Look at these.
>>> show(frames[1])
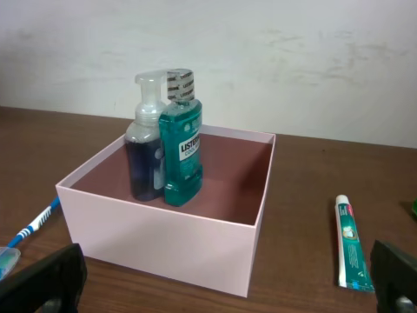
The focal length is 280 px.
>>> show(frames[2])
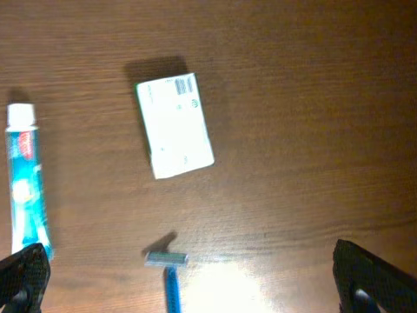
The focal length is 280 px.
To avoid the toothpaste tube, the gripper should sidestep right.
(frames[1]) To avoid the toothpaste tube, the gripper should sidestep left.
